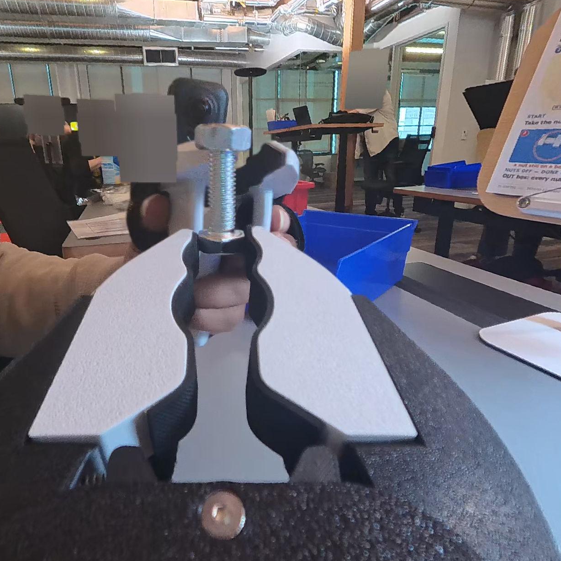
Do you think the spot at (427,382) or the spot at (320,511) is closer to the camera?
The spot at (320,511).
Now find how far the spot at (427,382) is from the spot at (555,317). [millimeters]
555 mm.
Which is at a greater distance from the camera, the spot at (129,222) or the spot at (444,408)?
The spot at (129,222).
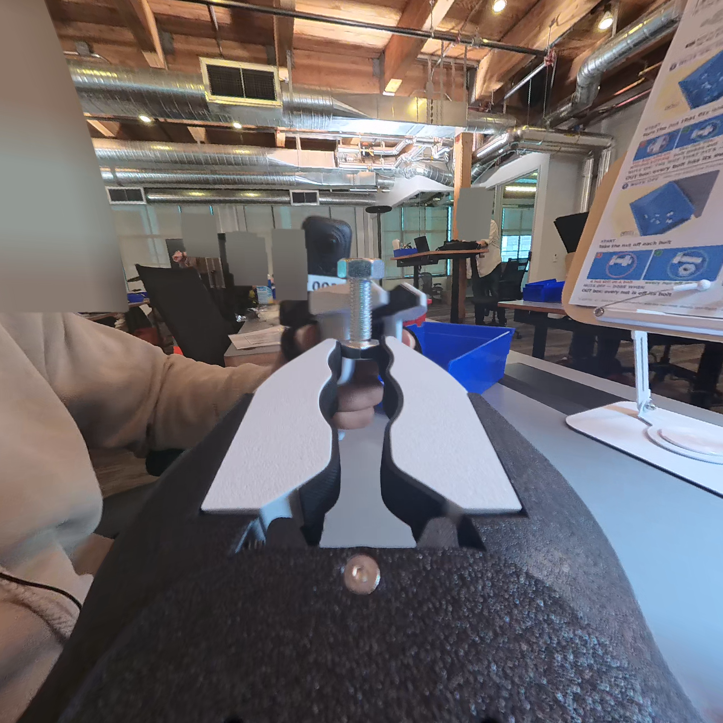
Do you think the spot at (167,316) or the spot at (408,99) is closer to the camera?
The spot at (167,316).
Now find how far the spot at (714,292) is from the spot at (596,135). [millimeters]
5400 mm.
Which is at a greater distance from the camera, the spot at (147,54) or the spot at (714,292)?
The spot at (147,54).
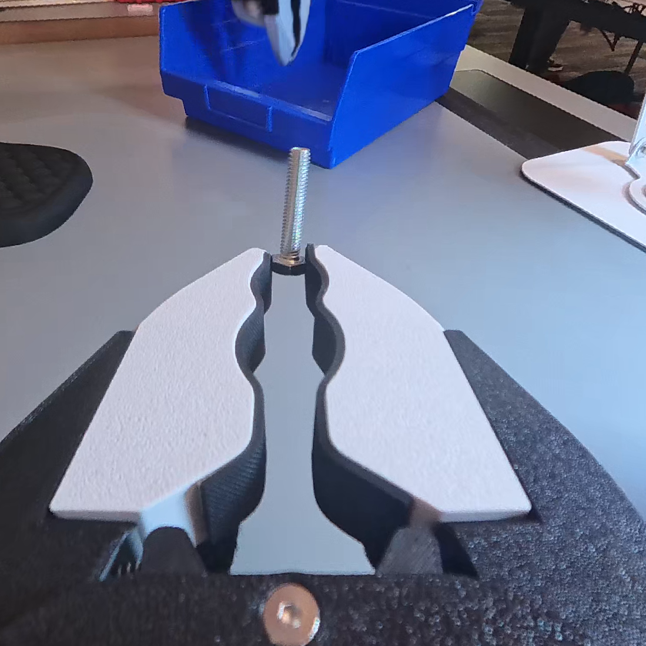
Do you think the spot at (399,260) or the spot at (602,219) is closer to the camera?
The spot at (399,260).
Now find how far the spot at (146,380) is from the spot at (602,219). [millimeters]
403 mm.
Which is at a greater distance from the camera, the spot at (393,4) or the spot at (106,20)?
The spot at (106,20).
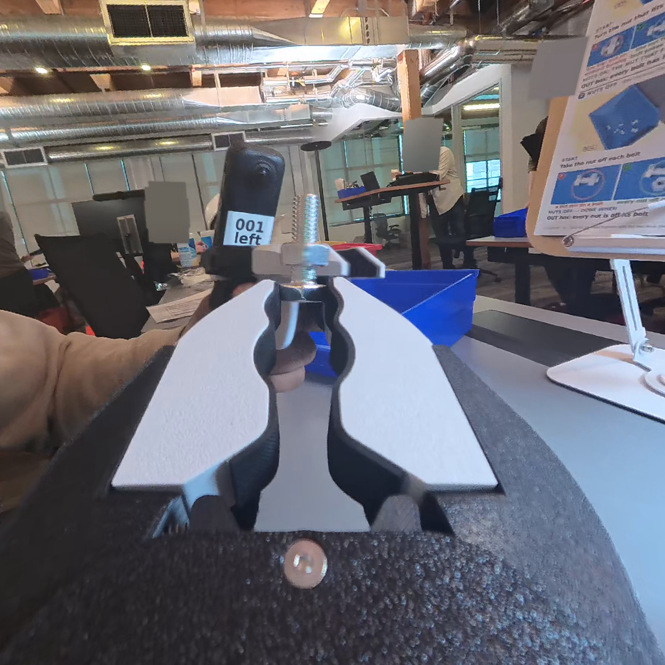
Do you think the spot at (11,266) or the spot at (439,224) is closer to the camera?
The spot at (11,266).
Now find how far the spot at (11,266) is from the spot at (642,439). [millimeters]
2361 mm.
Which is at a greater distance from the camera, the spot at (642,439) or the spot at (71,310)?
The spot at (71,310).
